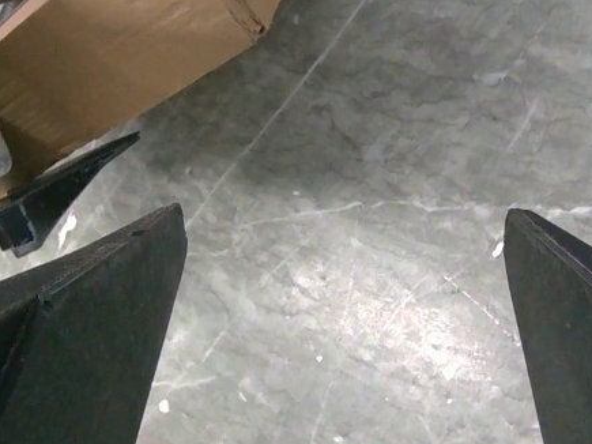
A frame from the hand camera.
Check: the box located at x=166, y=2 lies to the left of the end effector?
yes
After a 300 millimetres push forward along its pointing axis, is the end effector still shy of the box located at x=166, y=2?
no
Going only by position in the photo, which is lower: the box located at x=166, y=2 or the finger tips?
the finger tips
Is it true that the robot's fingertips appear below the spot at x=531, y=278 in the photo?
no
